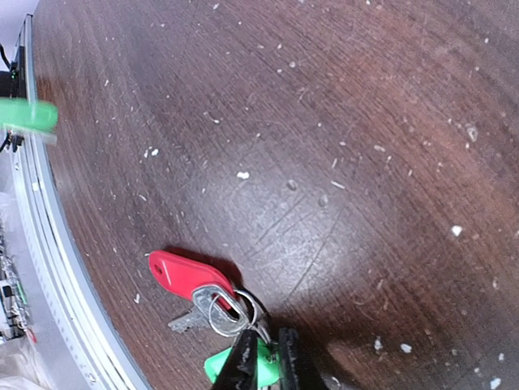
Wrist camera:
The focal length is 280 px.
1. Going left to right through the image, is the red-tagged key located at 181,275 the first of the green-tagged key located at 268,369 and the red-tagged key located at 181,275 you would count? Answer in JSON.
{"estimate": "yes"}
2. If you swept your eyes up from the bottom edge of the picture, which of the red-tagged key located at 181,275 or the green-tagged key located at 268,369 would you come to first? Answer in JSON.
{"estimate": "the green-tagged key"}
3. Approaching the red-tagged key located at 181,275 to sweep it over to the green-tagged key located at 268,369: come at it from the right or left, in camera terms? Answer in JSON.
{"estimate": "left"}
